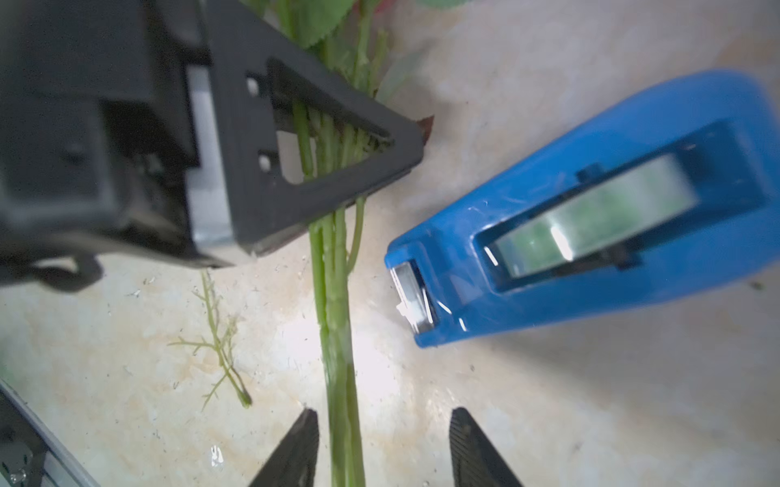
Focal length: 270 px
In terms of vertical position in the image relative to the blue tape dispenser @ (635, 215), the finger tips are further down.
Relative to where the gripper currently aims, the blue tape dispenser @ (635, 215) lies 6.2 centimeters to the right and 6.5 centimeters up.
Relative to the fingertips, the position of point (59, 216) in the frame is higher.
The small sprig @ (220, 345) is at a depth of 19.6 centimeters.
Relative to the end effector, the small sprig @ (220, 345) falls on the left.
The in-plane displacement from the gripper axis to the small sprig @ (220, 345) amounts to 11.9 centimeters to the left and 5.5 centimeters down.
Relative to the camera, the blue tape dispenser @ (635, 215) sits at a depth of 6.9 centimeters.
